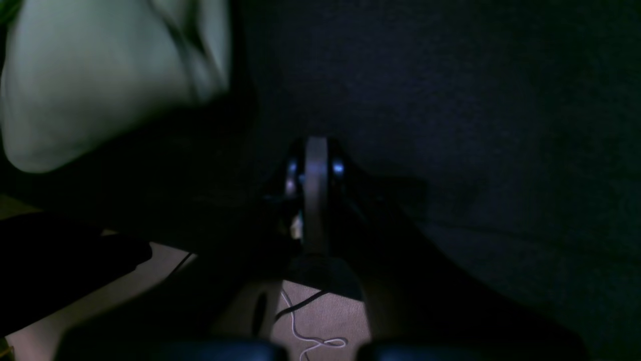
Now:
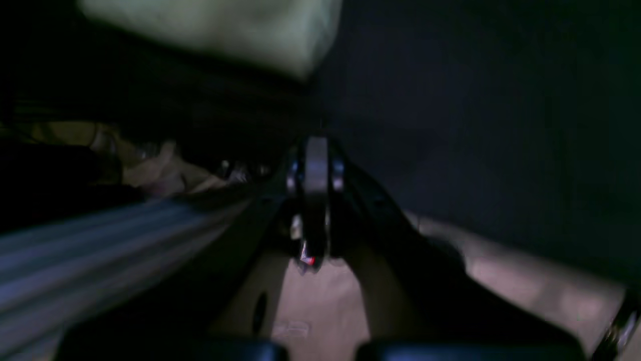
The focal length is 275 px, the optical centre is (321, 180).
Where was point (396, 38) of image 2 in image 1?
[404, 90]
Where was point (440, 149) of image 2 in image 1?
[491, 235]
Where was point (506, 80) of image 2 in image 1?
[580, 132]
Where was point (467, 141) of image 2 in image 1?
[530, 221]
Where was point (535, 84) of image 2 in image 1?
[627, 134]
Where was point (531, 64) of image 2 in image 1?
[618, 106]
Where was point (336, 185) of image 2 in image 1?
on the gripper
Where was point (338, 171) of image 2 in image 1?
on the gripper
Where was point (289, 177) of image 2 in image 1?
on the gripper
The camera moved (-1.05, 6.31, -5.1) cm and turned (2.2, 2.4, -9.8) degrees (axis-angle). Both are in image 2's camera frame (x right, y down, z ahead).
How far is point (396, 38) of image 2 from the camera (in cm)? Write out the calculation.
In image 1: (404, 90)
Lens distortion: small
Without the rotation = (404, 90) rotated by (-2.2, -2.4, 9.8) degrees = (404, 117)
Disparity in y = 117 − 38 = 79 px
Pixels from centre = 117 − 180 = -63 px
Depth = (focal length × move down − pixels from centre × move ahead) / disparity = (275 × 6.31 − (-63) × (-5.1)) / 79 = (1735.25 − 321.3) / 79 = 1413.95 / 79 = 17.9 cm
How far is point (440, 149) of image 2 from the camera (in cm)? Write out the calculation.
In image 1: (491, 235)
Lens distortion: small
Without the rotation = (491, 235) rotated by (-2.2, -2.4, 9.8) degrees = (465, 271)
Disparity in y = 271 − 149 = 122 px
Pixels from centre = 271 − 180 = 91 px
Depth = (focal length × move down − pixels from centre × move ahead) / disparity = (275 × 6.31 − 91 × (-5.1)) / 122 = (1735.25 − (-464.1)) / 122 = 2199.35 / 122 = 18.0 cm
